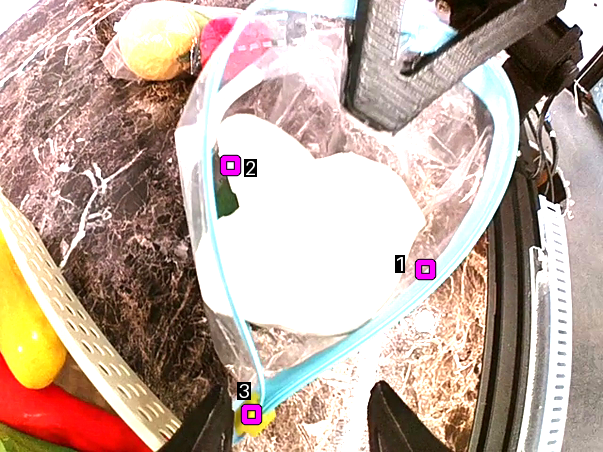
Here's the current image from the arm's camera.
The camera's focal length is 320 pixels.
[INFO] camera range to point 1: 89 millimeters.
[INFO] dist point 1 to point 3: 68 millimeters.
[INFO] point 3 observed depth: 87 millimeters.
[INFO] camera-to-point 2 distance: 96 millimeters.
